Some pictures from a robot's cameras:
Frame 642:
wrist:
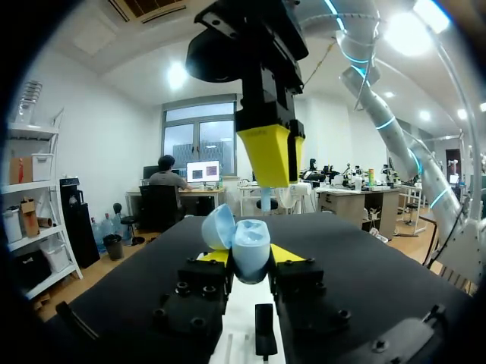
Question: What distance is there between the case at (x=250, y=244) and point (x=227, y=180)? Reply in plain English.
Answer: The straight-line distance between the case at (x=250, y=244) and point (x=227, y=180) is 2.7 meters.

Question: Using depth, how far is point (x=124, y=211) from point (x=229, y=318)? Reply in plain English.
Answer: Measured in 3D, the distance from point (x=124, y=211) to point (x=229, y=318) is 2.7 meters.

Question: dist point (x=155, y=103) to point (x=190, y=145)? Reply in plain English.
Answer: distance from point (x=155, y=103) to point (x=190, y=145) is roughly 1.3 meters

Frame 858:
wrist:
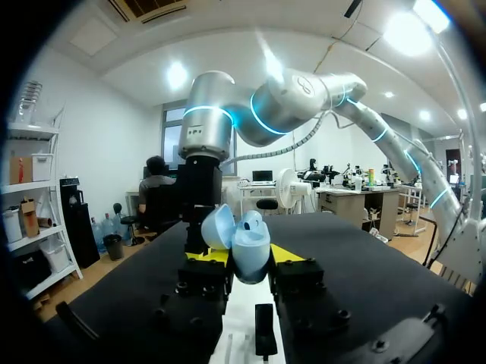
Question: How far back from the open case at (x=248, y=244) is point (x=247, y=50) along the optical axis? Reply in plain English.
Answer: Relative to the open case at (x=248, y=244), point (x=247, y=50) is further back by 1.4 meters.

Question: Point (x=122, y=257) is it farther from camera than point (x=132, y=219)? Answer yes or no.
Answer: no

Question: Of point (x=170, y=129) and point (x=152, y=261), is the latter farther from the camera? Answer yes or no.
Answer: no

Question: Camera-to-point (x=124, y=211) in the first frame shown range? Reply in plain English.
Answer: The distance from the camera to point (x=124, y=211) in the first frame shown is 2.0 meters.

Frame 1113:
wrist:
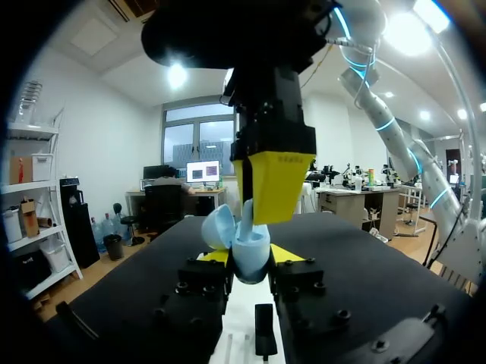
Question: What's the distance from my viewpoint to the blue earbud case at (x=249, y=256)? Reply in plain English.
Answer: From the viewpoint of this photo, the blue earbud case at (x=249, y=256) is 0.1 meters away.

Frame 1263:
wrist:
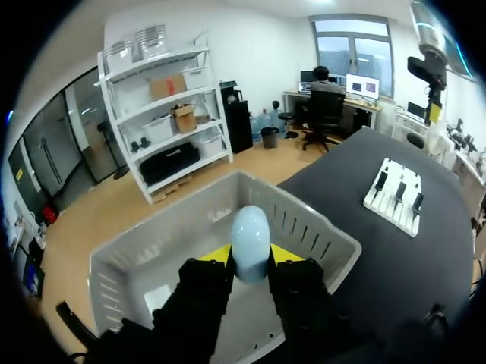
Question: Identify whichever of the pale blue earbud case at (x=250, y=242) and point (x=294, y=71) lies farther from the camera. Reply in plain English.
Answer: Between the pale blue earbud case at (x=250, y=242) and point (x=294, y=71), the one lying at greater depth is point (x=294, y=71).

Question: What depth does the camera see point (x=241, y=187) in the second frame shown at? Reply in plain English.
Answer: Point (x=241, y=187) in the second frame shown appears at a camera distance of 2.2 meters.

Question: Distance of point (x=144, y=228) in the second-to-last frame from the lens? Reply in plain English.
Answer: Point (x=144, y=228) in the second-to-last frame appears at a camera distance of 2.2 meters.

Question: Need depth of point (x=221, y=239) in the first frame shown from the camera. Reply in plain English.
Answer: Seen from the camera, point (x=221, y=239) in the first frame shown lies at a depth of 0.1 meters.

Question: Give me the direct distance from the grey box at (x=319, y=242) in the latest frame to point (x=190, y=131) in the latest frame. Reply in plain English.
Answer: Measured in 3D, the distance from the grey box at (x=319, y=242) in the latest frame to point (x=190, y=131) in the latest frame is 1.6 meters.

